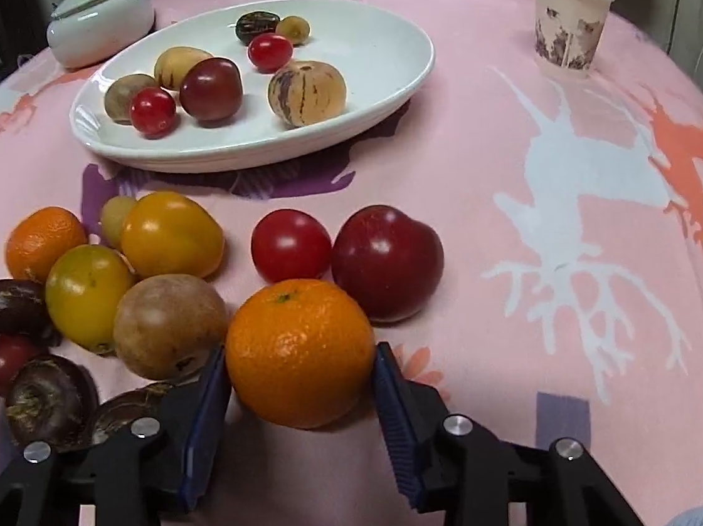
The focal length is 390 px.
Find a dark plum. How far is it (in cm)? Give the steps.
Pixel: (387, 261)
Edges: (348, 217), (427, 302)
Apparent size = sqrt((427 - 348)^2 + (302 - 217)^2) = 116 px
Actual size: about 4.0 cm
Distance from the camera = focal length * actual size / apparent size = 390 * 4.0 / 116 = 13.4 cm
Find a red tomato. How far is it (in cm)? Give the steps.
Pixel: (290, 245)
Edges: (250, 249), (330, 240)
Apparent size = sqrt((330 - 250)^2 + (249 - 240)^2) = 81 px
Actual size: about 3.0 cm
Distance from the camera = focal length * actual size / apparent size = 390 * 3.0 / 81 = 14.4 cm
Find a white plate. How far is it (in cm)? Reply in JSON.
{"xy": [397, 36], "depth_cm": 25.1}
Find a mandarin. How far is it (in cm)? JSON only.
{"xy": [301, 352], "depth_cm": 9.8}
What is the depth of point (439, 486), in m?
0.062
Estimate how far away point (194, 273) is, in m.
0.143
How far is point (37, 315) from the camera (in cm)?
13.1
